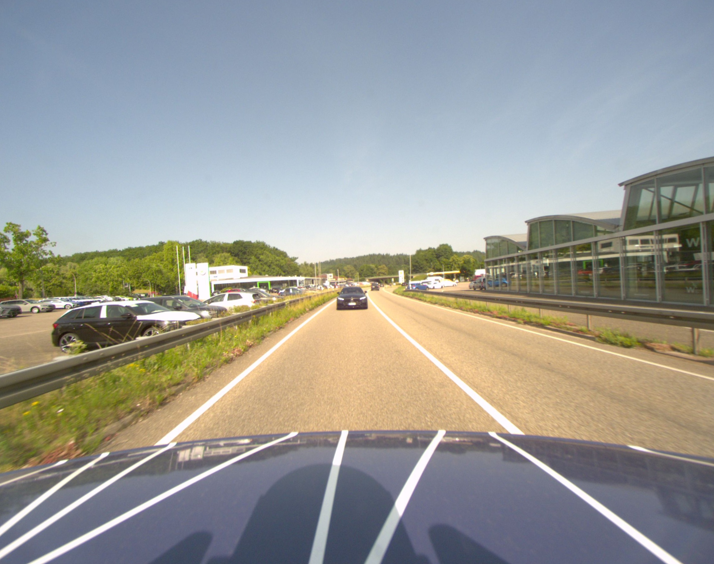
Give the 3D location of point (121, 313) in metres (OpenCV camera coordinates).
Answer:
(-7.13, 0.94, 8.31)

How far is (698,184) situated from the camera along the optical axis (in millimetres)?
13160

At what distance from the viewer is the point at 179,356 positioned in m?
5.72

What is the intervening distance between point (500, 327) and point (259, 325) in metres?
8.36

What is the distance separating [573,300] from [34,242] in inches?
2410

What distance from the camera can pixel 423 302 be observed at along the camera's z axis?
23493 millimetres

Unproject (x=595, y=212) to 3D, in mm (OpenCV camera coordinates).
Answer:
(17022, -4944, 21472)

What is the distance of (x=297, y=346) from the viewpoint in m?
7.88

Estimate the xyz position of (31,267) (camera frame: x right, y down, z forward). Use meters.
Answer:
(-44.06, -1.87, 36.85)

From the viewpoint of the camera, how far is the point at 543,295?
2418 centimetres

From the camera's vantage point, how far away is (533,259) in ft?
87.2

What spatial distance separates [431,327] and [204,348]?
7460 millimetres

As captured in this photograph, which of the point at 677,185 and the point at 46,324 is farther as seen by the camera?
the point at 46,324

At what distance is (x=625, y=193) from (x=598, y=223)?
244 centimetres

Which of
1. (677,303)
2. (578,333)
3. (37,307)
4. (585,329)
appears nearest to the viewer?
(578,333)

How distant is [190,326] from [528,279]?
2758 cm

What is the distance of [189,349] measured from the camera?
538 centimetres

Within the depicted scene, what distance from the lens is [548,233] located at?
23749 millimetres

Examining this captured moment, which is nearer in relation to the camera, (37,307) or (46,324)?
(46,324)

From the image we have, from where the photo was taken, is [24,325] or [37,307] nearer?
[24,325]

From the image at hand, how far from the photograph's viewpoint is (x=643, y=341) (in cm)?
782

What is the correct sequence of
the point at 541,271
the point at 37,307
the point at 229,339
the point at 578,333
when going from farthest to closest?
the point at 37,307 → the point at 541,271 → the point at 578,333 → the point at 229,339

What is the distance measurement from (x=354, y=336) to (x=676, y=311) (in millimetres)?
13976
